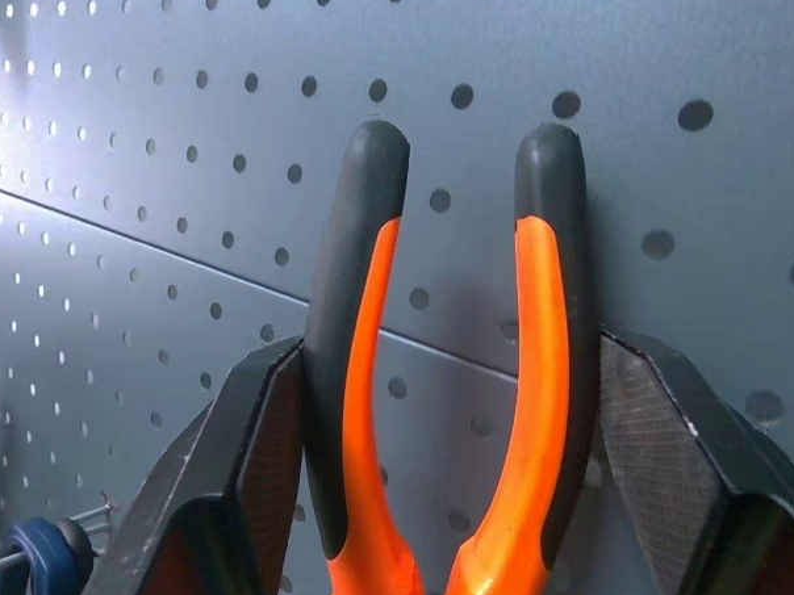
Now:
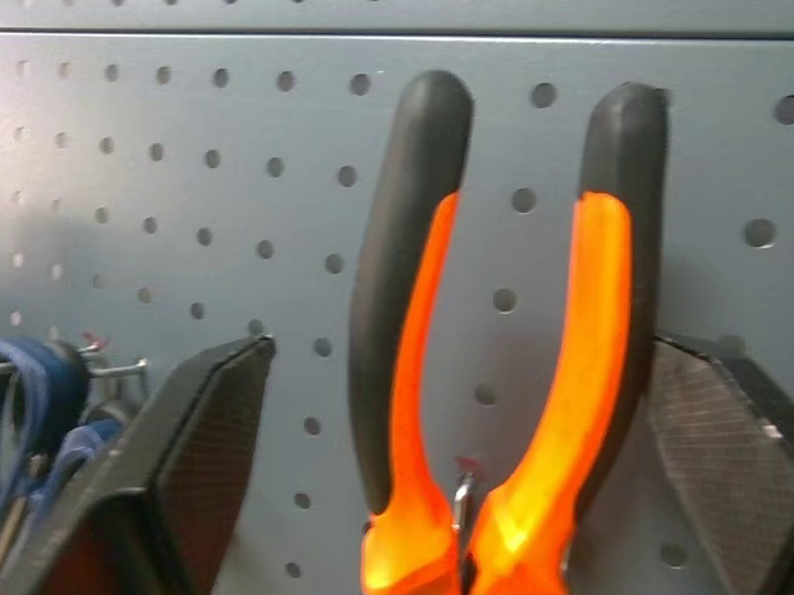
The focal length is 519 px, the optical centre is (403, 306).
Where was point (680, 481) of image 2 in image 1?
on the gripper
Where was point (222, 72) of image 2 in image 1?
[216, 306]
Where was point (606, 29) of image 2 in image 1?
hidden
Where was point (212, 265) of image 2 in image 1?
hidden
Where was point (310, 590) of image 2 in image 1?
out of view
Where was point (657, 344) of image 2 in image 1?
on the gripper
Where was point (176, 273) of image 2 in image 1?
hidden
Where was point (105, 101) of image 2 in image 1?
[126, 299]
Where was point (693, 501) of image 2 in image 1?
on the gripper
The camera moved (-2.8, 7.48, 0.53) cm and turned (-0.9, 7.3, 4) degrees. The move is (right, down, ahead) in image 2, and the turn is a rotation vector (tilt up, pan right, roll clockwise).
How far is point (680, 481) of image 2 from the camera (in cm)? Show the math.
Same point in image 1: it moves with the camera, so can't triangulate
Depth ≈ 8.3 cm
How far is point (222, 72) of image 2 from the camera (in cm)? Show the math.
Same point in image 1: (216, 306)
Lens distortion: small
With the camera's turn undone = (216, 306) rotated by (0.9, -7.3, -4) degrees = (138, 314)
Disparity in y = 314 − 72 = 242 px
Pixels from centre = 314 − 306 = 8 px
Depth = (focal length × move down − pixels from centre × move ahead) ÷ disparity = (519 × 7.48 − 8 × 0.53) ÷ 242 = (3882.12 − 4.24) ÷ 242 = 3877.88 ÷ 242 = 16.0 cm
